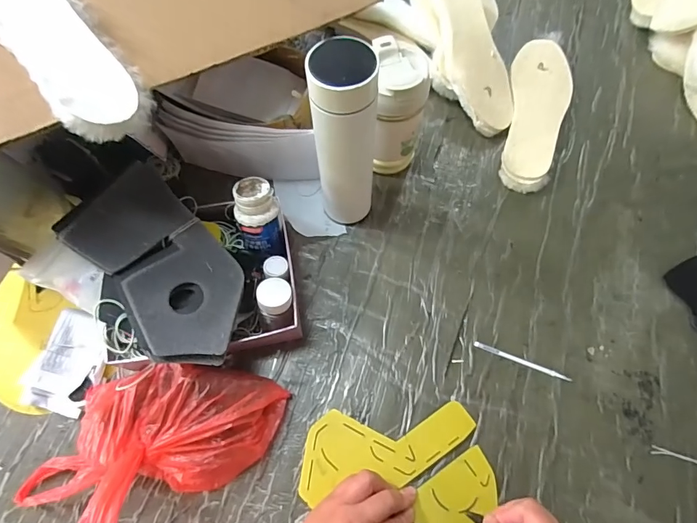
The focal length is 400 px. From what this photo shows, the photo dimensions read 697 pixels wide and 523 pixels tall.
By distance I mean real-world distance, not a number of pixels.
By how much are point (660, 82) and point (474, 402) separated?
56.0 cm

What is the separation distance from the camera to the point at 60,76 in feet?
1.05

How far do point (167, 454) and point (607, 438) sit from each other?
45.0 centimetres

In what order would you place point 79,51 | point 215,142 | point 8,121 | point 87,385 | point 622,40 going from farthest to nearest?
point 622,40 > point 215,142 > point 87,385 > point 79,51 > point 8,121

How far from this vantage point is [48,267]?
40.3 centimetres

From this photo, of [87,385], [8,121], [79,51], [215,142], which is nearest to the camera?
[8,121]

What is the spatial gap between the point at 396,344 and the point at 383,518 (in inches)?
6.91

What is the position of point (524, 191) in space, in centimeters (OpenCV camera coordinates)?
(23.7, -9.4, 53.2)

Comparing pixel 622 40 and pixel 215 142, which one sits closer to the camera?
pixel 215 142

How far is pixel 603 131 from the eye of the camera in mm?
572

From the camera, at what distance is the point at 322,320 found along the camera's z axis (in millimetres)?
482

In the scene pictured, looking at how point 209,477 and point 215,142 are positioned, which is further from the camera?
point 215,142

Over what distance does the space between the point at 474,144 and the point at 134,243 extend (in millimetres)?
463

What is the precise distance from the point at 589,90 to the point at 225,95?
0.54m

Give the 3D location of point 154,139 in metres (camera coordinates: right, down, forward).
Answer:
(-0.252, -0.157, 0.512)

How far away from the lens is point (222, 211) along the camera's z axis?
48.2 centimetres

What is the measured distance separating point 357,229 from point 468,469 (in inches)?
12.08

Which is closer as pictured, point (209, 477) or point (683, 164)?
point (209, 477)

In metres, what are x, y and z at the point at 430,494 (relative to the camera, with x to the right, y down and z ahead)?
(0.084, 0.238, 0.404)

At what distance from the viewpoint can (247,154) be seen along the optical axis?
50.9cm

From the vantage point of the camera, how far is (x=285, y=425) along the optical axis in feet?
1.43

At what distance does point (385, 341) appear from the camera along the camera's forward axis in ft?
1.54

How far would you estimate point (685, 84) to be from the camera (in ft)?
1.88
